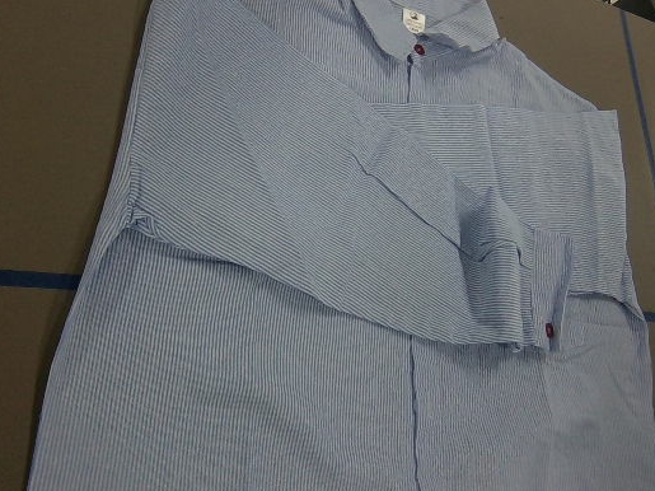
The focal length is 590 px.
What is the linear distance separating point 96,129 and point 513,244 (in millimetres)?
348

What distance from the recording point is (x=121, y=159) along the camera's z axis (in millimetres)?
404

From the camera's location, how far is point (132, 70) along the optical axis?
1.406ft

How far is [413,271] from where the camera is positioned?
0.495 metres

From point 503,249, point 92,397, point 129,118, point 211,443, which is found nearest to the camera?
point 92,397

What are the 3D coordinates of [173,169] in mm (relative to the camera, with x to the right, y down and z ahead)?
(-110, -54, 420)

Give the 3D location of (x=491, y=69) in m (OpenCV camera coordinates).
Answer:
(0.170, -0.183, 0.611)

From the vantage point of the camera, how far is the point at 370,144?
0.508 meters

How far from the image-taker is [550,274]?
1.856 ft

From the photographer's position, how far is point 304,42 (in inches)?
19.96

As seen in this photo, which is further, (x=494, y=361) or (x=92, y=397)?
(x=494, y=361)

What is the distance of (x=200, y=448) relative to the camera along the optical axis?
0.383 metres

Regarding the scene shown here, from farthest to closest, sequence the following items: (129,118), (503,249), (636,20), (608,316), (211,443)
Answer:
(636,20) → (608,316) → (503,249) → (129,118) → (211,443)

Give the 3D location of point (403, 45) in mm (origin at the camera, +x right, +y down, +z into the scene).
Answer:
(72, -188, 552)

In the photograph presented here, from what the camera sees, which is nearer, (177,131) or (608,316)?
(177,131)

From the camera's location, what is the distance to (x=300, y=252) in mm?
446

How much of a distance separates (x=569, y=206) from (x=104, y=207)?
1.473 feet

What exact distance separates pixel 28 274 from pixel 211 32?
0.234 m

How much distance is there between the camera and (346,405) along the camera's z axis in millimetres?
437

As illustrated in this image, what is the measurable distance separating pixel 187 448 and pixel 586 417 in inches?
14.33

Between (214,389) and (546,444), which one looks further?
(546,444)

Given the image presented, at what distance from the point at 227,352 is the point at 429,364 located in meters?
0.169

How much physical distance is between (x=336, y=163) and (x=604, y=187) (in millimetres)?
325
